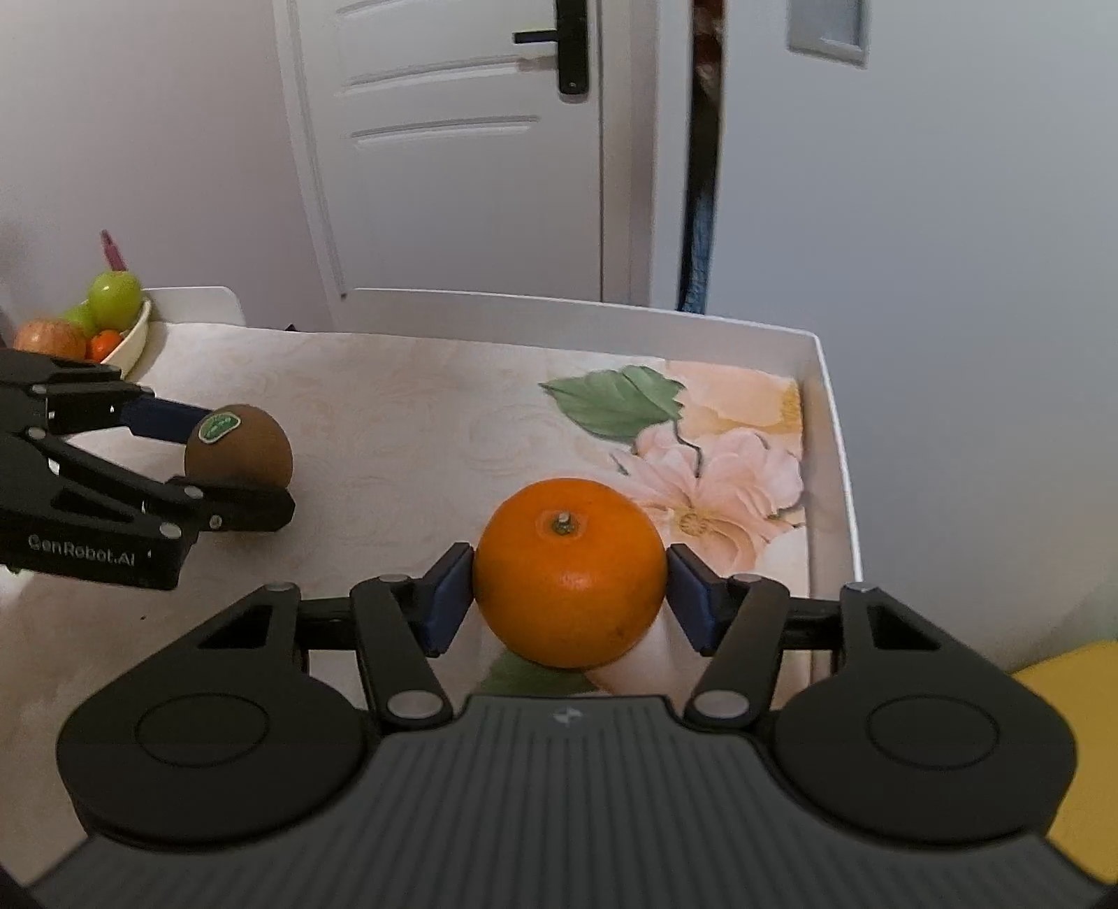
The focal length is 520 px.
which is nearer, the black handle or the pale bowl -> the pale bowl
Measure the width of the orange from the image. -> 4.8 cm
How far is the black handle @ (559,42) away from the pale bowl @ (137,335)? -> 93.7 cm
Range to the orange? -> 11.6 cm
